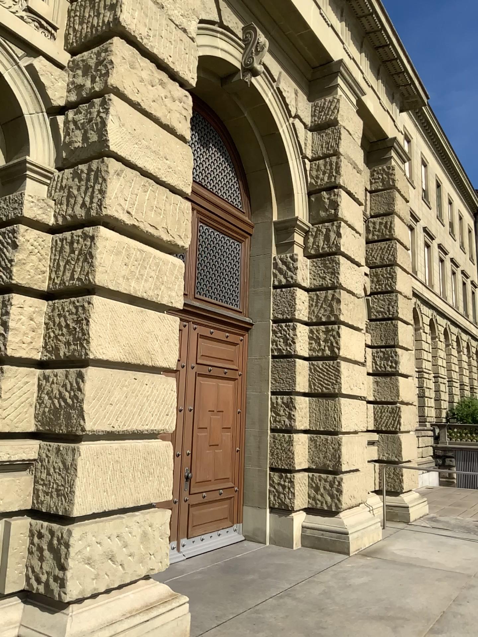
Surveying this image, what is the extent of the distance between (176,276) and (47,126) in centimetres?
152

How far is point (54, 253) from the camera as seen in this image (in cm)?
389

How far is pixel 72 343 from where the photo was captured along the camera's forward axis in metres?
3.75

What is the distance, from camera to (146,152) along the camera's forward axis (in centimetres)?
416

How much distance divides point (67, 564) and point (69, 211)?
244cm

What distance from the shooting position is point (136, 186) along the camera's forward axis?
4043mm

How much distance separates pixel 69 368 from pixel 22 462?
699 mm

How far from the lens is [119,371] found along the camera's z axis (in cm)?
383

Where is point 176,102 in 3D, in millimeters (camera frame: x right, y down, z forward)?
(-533, -1824, 4613)

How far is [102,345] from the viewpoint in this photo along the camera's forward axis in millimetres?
3736

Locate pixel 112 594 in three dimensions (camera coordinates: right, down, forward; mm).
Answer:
(-846, 1901, 3562)

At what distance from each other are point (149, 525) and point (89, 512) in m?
0.54

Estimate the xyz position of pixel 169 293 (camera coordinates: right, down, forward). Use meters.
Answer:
(-0.55, -0.15, 4.28)

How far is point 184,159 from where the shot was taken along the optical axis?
15.1 ft

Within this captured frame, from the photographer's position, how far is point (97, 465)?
361 cm

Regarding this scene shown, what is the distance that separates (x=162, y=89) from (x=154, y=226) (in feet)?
4.06

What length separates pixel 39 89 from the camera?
4090 millimetres
